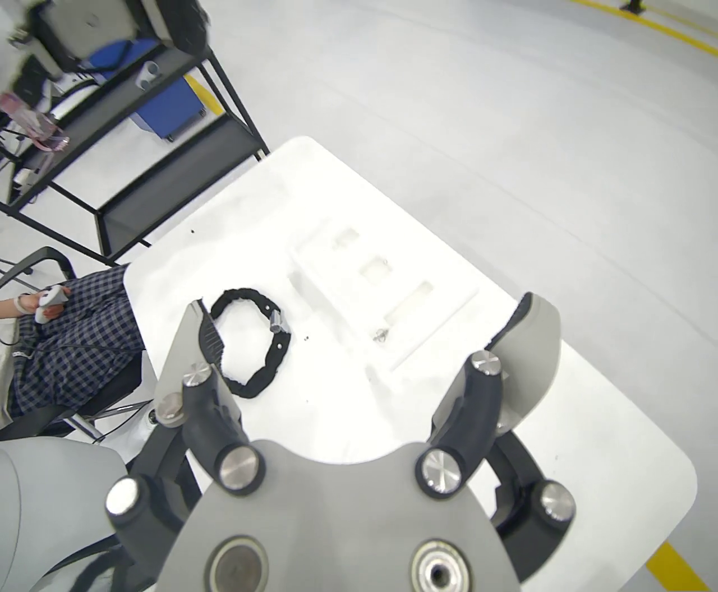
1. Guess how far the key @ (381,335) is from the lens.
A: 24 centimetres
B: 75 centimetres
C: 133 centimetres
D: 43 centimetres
D
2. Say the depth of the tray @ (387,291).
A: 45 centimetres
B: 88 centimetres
A
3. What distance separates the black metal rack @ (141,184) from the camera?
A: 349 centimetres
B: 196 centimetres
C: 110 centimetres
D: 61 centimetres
C
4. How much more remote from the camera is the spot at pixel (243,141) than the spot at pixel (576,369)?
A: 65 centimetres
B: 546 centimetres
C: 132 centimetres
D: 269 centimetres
A
